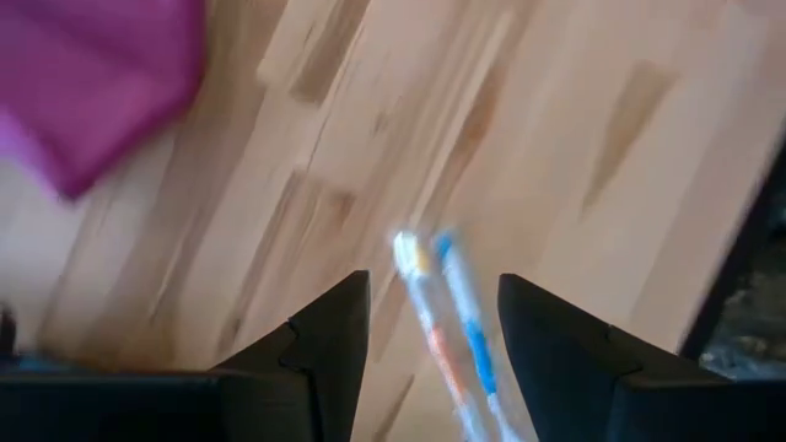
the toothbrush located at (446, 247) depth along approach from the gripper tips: 153 mm.
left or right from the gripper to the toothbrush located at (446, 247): Right.
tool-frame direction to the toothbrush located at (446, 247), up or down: Down.
